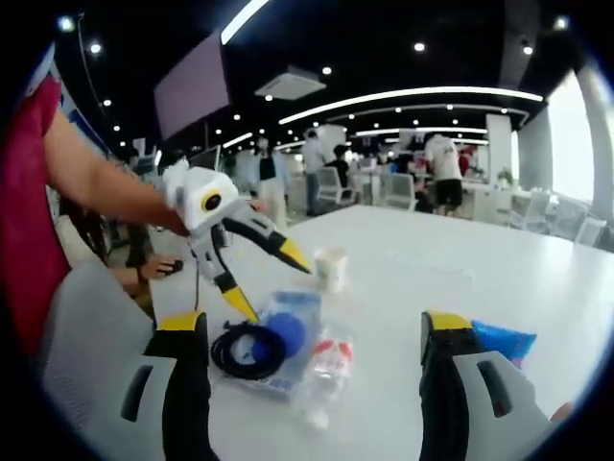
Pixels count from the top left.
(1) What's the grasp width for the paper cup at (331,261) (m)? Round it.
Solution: 0.06 meters
